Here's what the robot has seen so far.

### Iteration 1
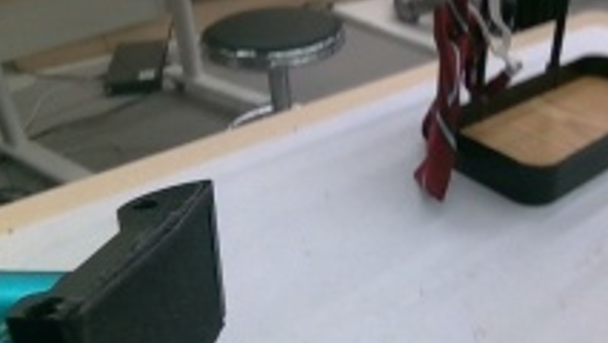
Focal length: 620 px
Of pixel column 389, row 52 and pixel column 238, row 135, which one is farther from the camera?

pixel column 389, row 52

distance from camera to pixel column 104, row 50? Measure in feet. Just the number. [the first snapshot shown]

8.5


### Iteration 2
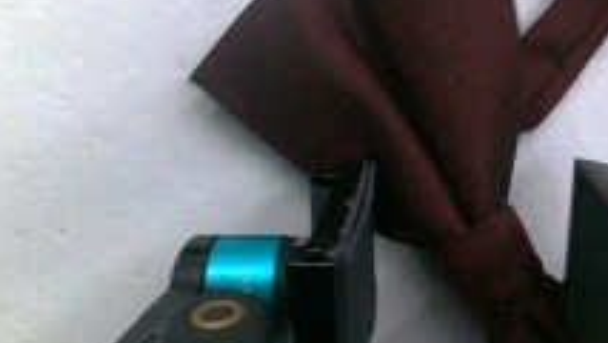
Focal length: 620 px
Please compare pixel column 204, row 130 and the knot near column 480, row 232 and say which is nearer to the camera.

knot near column 480, row 232

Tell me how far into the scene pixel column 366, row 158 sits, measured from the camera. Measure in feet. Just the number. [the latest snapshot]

0.3

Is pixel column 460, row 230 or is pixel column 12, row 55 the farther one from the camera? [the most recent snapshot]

pixel column 12, row 55

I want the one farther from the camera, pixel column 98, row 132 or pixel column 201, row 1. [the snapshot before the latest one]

pixel column 201, row 1

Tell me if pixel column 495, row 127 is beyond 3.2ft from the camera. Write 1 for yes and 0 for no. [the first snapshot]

0

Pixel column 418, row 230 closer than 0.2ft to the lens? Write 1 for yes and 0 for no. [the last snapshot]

0

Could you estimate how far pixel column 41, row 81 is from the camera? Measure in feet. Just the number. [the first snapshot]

7.9

